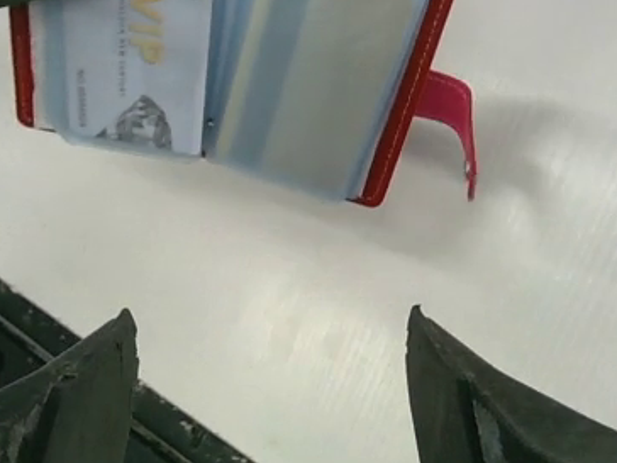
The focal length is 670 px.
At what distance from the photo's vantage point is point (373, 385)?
35.9 centimetres

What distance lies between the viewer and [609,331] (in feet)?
1.01

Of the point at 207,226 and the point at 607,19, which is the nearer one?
the point at 607,19

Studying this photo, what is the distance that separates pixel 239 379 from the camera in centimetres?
39.8

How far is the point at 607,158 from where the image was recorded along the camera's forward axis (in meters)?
0.32

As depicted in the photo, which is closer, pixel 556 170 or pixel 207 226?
pixel 556 170

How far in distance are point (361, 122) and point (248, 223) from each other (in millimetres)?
162

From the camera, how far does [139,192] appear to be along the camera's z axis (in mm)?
444

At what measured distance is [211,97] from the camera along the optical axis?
0.839 ft

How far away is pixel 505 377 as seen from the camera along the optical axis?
107mm

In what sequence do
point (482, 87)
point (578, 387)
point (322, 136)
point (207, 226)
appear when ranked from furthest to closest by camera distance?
1. point (207, 226)
2. point (482, 87)
3. point (578, 387)
4. point (322, 136)

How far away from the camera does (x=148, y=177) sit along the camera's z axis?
1.448 ft

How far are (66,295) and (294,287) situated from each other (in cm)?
18.3

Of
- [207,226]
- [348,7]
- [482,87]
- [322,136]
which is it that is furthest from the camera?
[207,226]

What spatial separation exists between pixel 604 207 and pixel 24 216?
1.295ft

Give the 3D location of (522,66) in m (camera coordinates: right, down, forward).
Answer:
(0.107, -0.082, 0.336)

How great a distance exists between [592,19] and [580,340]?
154 millimetres

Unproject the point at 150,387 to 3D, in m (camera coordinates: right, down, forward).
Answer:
(-0.103, 0.101, 0.428)

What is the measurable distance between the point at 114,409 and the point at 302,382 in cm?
25.9

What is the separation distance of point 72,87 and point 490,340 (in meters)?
0.23

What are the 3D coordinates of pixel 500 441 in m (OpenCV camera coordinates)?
(0.024, 0.026, 0.082)

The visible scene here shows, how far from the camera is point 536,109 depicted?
33.2 cm

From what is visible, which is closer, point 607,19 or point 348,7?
point 348,7
